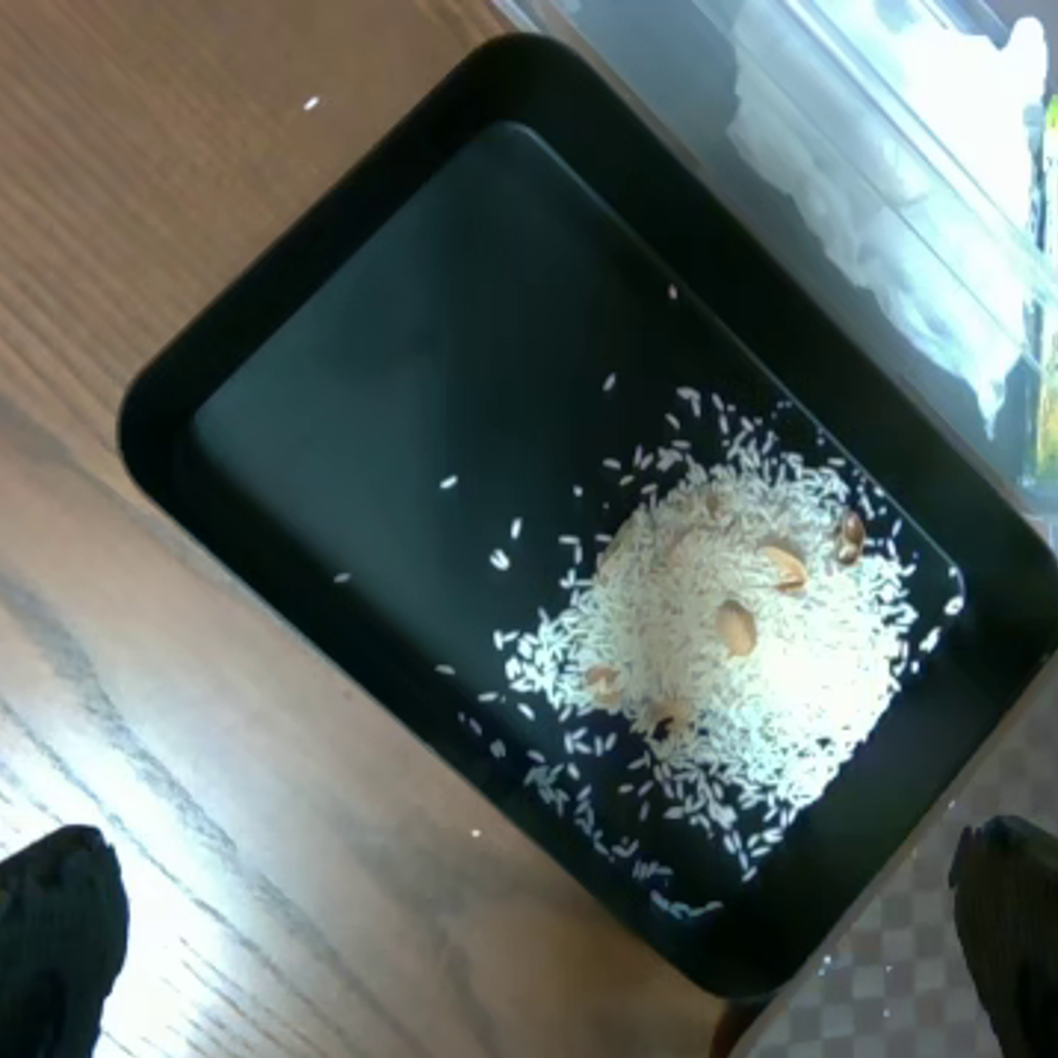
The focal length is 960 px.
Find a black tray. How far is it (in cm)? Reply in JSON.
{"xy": [521, 264], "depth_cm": 33.2}
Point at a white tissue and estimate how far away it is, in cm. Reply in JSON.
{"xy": [902, 234], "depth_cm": 30.9}
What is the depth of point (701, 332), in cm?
34.4
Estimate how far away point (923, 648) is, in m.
0.36
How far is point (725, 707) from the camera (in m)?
0.34
